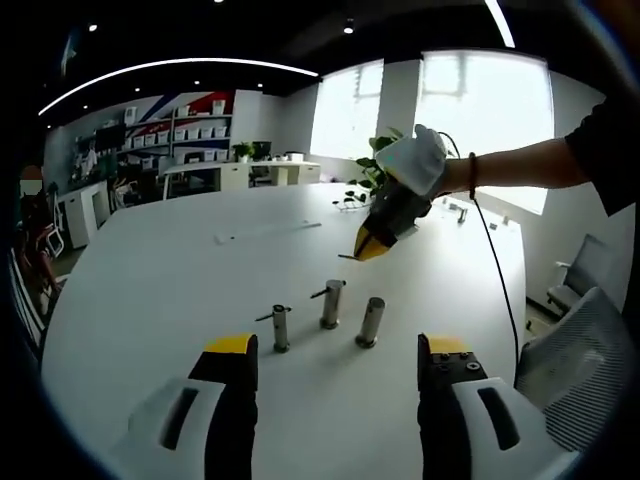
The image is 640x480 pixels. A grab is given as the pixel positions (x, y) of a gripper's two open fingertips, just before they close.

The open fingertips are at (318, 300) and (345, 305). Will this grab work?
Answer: Yes

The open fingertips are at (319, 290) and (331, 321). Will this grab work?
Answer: Yes

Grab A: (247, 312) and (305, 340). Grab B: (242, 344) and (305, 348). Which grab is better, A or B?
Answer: A

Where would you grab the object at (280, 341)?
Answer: [[267, 340], [286, 315]]

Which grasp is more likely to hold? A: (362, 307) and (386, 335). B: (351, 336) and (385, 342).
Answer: A

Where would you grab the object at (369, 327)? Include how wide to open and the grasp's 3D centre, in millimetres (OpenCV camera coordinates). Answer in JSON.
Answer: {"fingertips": [[351, 321], [387, 320]], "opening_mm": 44, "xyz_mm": [43, 89, 229]}

